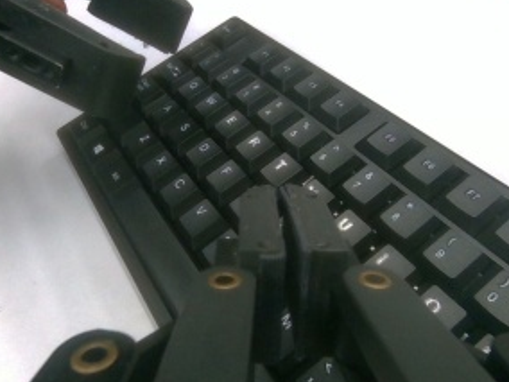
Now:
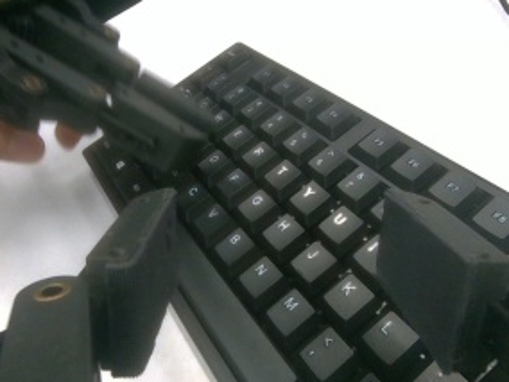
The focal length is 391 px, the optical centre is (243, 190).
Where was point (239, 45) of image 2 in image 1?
[235, 20]
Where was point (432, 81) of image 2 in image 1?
[446, 72]
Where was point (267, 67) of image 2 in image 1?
[267, 46]
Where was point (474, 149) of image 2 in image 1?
[490, 150]
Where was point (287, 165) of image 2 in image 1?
[287, 160]
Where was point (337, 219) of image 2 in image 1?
[342, 225]
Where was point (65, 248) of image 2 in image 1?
[34, 239]
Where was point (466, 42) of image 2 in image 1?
[484, 30]
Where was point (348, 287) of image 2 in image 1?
hidden
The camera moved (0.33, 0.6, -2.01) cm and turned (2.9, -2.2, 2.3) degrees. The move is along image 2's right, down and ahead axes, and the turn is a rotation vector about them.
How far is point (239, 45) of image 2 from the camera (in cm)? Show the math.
In image 1: (235, 20)
Lens distortion: small
Without the rotation = (235, 20) rotated by (-2.9, 2.2, -2.3) degrees = (244, 43)
Shift in x = 244 - 239 = 5 px, too small to triangulate
Depth by eye ≈ 25.9 cm
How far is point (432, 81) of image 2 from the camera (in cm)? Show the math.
In image 1: (446, 72)
Lens distortion: small
Without the rotation = (446, 72) rotated by (-2.9, 2.2, -2.3) degrees = (458, 83)
Shift in x = 458 - 432 = 26 px
Pixels from centre = 458 - 243 = 215 px
Depth = (focal length * move right - pixels from centre * move ahead) / shift = (391 * 0.33 - 215 * (-2.01)) / 26 = (129.03 - (-432.15)) / 26 = 561.18 / 26 = 21.6 cm
